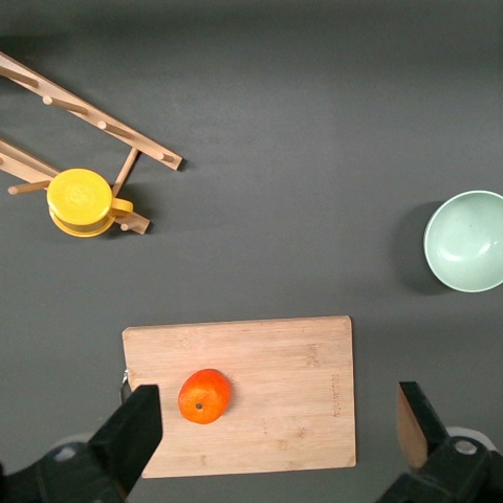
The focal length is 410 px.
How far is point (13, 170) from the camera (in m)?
0.500
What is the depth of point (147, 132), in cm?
55.3
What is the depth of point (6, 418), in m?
0.614
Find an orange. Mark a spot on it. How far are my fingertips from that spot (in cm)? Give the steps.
Where the fingertips would meet: at (280, 409), depth ≈ 16.4 cm
Orange: at (205, 394), depth ≈ 54.5 cm
Ahead = object depth - fingertip depth = 54.5 - 16.4 = 38.1 cm
Right of the fingertips ≈ -12.4 cm
Down from the fingertips ≈ 12.4 cm
Total distance = √(ahead² + right² + down²) = √(38.1² + (-12.4)² + 12.4²) = 41.9 cm
